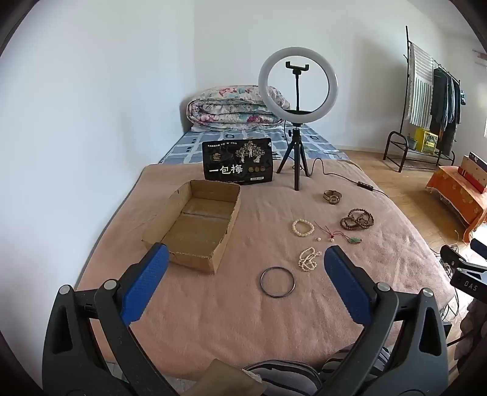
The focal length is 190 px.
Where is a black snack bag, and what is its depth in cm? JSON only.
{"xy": [242, 161], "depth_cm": 62.8}
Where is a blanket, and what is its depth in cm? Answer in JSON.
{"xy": [230, 107], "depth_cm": 123.9}
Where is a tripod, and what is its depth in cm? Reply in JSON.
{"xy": [296, 143], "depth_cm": 60.3}
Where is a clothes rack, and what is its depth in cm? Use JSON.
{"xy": [403, 146], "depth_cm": 147.2}
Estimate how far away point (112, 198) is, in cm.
50.3
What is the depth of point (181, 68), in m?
1.101
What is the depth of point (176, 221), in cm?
47.9
